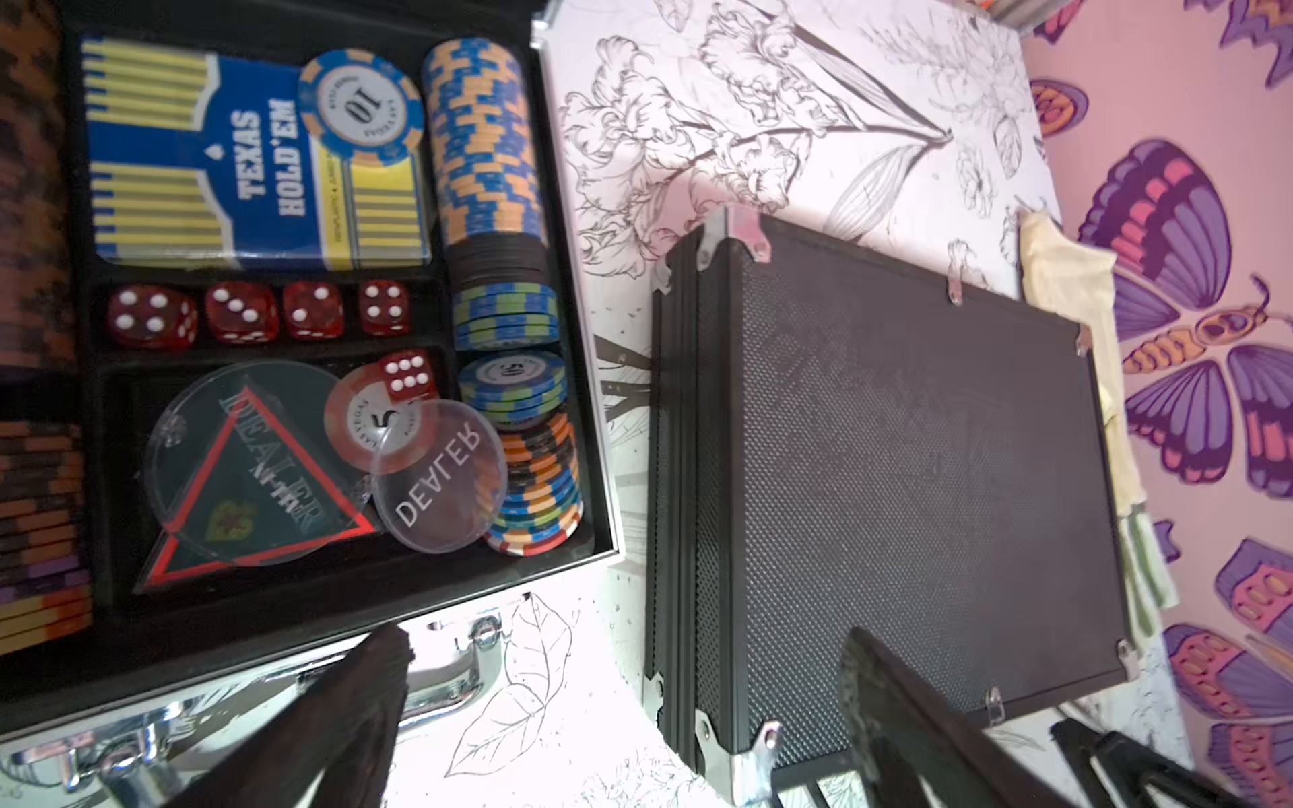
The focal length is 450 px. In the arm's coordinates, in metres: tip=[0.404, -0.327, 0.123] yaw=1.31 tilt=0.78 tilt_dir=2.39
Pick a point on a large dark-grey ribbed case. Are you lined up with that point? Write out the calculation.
Large dark-grey ribbed case: pixel (882, 478)
Spot straight below the gripper: (537, 588)
Offset right in the image ≈ 0.144 m
Offset up in the image ≈ 0.036 m
Image right, in the arm's axes = (cos(yaw), sin(yaw)) = (cos(1.31), sin(1.31)) = (0.258, 0.966)
Image up, in the arm's axes = (-sin(yaw), cos(yaw)) = (-0.966, 0.258)
Move = offset right · image right + offset up · image up = 0.144 · (0.258, 0.966) + 0.036 · (-0.966, 0.258) = (0.002, 0.148) m
Goal = tip + move = (0.404, -0.327) + (0.002, 0.148) = (0.406, -0.179) m
Length of the move = √(0.002² + 0.148²) = 0.148 m
Lined up (within 0.02 m)? 0.148 ≥ 0.02, so no
